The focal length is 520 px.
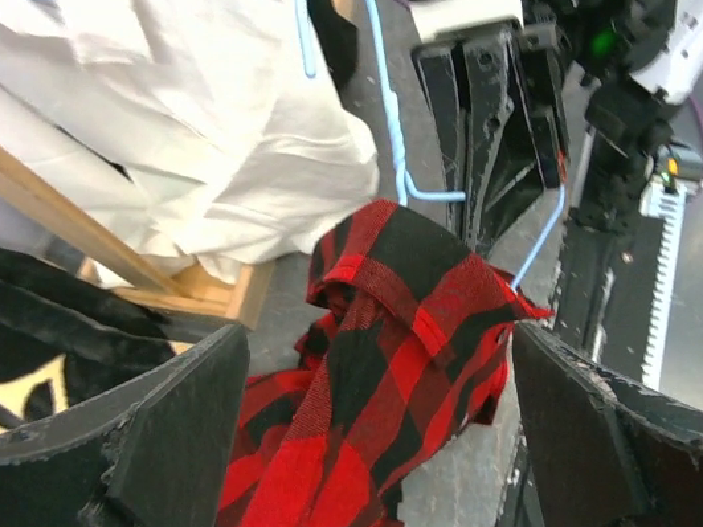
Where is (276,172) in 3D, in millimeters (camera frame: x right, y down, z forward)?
(-72, -88, 504)

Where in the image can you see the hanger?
(389, 115)

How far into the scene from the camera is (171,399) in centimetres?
9.4

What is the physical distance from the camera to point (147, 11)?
37.9cm

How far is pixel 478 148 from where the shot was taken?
265mm

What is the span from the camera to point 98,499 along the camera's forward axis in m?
0.071

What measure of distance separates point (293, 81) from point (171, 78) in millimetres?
123

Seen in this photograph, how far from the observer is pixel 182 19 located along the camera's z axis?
1.236 ft

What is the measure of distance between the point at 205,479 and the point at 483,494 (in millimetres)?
485

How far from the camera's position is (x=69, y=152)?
61.9cm

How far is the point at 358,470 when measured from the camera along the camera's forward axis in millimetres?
222

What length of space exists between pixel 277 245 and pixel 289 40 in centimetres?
29.3

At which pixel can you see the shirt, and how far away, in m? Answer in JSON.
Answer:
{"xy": [389, 340], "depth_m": 0.228}

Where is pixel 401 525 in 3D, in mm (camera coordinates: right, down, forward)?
(52, 269, 527)

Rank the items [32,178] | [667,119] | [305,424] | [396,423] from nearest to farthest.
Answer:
1. [305,424]
2. [396,423]
3. [32,178]
4. [667,119]

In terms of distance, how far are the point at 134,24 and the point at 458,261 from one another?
11.92 inches

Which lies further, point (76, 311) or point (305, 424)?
point (76, 311)

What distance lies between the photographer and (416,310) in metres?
0.226

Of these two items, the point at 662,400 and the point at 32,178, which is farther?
the point at 32,178
